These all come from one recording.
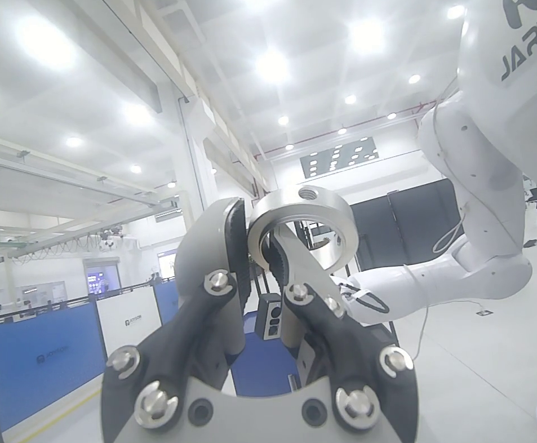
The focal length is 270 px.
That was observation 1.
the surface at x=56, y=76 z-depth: 280 cm.
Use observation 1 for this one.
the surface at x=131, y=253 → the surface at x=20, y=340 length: 321 cm.
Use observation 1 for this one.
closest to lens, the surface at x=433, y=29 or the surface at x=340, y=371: The surface at x=340, y=371.
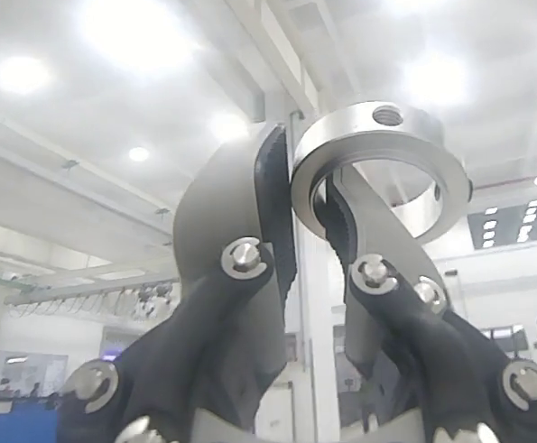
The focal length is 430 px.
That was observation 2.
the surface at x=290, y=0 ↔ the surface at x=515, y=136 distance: 386 cm.
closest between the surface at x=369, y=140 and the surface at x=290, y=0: The surface at x=369, y=140.
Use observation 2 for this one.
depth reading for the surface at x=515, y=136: 592 cm.
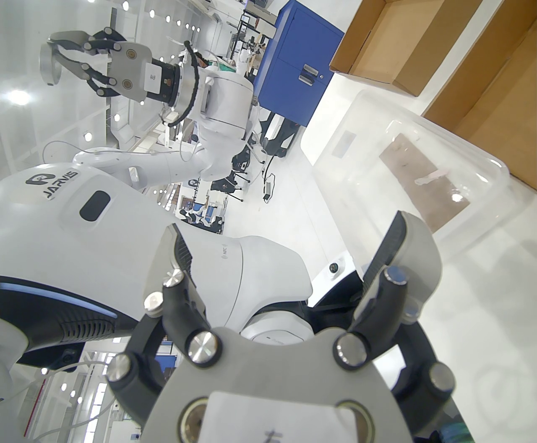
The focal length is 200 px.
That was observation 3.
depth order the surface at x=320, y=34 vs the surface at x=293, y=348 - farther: The surface at x=320, y=34.
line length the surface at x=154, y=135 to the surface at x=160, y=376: 674 cm.
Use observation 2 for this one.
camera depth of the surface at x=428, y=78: 528 cm.
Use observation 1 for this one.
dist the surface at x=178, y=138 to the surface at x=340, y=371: 389 cm.
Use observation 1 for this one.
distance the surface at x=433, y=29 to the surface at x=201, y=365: 531 cm.
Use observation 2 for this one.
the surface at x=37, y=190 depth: 570 cm.
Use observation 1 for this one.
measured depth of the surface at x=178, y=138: 358 cm.
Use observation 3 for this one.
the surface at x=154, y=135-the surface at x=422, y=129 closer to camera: The surface at x=422, y=129.
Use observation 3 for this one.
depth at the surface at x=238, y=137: 38 cm.
